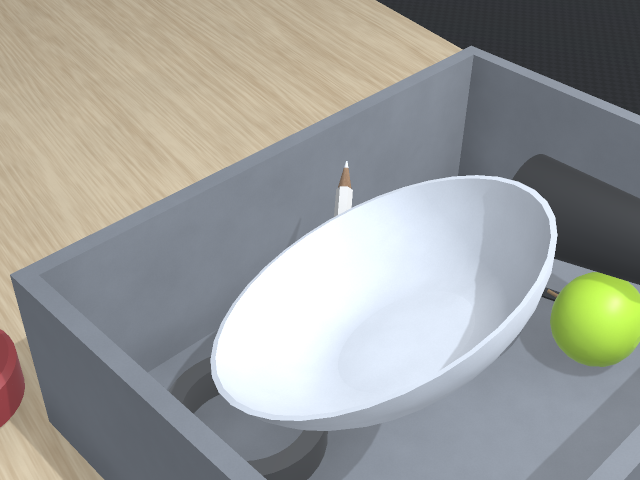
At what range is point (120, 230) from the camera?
511mm

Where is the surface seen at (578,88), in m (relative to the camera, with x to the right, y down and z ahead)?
(0.774, -0.454, 2.672)

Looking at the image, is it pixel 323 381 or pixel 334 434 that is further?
pixel 334 434

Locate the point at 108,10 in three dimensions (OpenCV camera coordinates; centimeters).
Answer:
(-24.4, -26.4, 102.8)

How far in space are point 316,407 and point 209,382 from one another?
12.9cm

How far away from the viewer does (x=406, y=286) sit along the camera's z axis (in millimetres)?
509

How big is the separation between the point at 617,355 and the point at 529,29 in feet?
8.526

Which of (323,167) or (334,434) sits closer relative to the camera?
(334,434)

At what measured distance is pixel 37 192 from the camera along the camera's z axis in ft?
2.443

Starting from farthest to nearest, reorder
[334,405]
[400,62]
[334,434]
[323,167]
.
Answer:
[400,62] > [323,167] > [334,434] > [334,405]

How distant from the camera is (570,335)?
56.4cm

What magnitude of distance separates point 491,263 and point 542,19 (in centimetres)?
276.7

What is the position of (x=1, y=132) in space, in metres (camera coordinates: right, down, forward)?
(-0.292, -0.099, 0.818)

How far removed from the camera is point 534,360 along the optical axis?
0.596m

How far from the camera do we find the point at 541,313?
63.2 centimetres

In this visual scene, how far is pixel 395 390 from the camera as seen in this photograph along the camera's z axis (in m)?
0.436

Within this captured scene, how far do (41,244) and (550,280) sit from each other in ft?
1.273

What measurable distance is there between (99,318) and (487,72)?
1.152 ft

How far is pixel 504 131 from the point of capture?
700 millimetres

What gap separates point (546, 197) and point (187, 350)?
256mm

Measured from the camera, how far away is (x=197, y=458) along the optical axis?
39.5 cm

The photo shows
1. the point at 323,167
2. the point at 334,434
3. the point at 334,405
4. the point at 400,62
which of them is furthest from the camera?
the point at 400,62
